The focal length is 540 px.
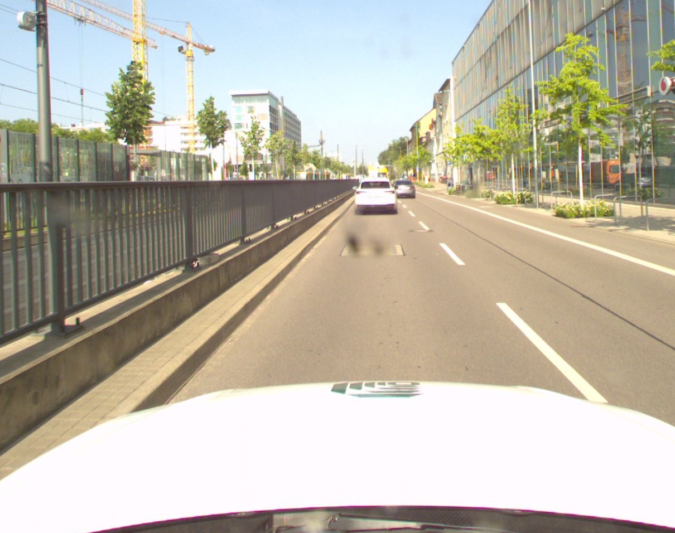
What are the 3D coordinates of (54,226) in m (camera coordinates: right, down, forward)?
(-1.88, -0.28, 3.74)

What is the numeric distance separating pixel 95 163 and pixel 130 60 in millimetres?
4060

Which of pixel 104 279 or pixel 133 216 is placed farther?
pixel 133 216

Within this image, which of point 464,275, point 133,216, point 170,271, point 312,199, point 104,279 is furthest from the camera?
point 312,199

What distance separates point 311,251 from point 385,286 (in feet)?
12.9

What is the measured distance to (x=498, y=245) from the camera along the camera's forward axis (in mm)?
11955

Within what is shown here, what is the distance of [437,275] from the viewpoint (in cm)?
834

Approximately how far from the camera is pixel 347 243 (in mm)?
12694

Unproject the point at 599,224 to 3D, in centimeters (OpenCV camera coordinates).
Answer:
(799, -122, 1602)

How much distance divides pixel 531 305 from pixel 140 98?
1789 centimetres

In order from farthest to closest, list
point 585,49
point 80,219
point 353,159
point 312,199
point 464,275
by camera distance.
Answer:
1. point 353,159
2. point 585,49
3. point 312,199
4. point 464,275
5. point 80,219

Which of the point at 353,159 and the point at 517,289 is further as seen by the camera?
the point at 353,159

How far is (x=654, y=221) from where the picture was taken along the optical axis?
15.8 meters

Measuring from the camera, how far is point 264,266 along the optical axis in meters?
8.66

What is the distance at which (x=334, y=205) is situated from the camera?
78.2 feet

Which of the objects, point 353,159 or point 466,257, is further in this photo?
point 353,159

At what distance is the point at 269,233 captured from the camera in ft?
32.5

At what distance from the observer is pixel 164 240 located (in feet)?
18.4

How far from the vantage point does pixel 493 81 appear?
157ft

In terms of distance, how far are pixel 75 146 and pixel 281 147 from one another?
1266 inches

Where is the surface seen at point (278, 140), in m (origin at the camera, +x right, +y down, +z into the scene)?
(-5.48, -11.56, 49.53)

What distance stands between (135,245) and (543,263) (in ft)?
22.7

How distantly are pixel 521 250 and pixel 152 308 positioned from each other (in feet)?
26.8
